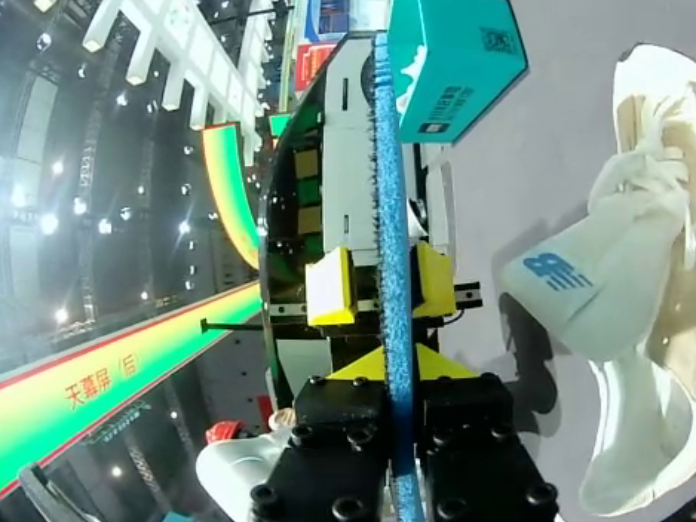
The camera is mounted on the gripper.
- Pick the farther one: the point at x=358, y=246 or the point at x=460, y=67.
- The point at x=358, y=246 sits farther back.
- Determine the distance from the point at x=358, y=246 to the point at x=548, y=300.
- The distance is about 2.49 metres.
- So how far away from us is the point at x=548, y=300 in this picture?
- Roughly 0.09 metres.
- I'd like to know which is nearer the camera: the point at x=365, y=134 or the point at x=502, y=113.
- That's the point at x=502, y=113.
- Estimate the distance that separates the point at x=279, y=227 and the point at x=365, y=134.
- About 1.11 metres.
- Please report the distance between the lens and the point at x=238, y=235.
- Estimated at 6.64 metres.
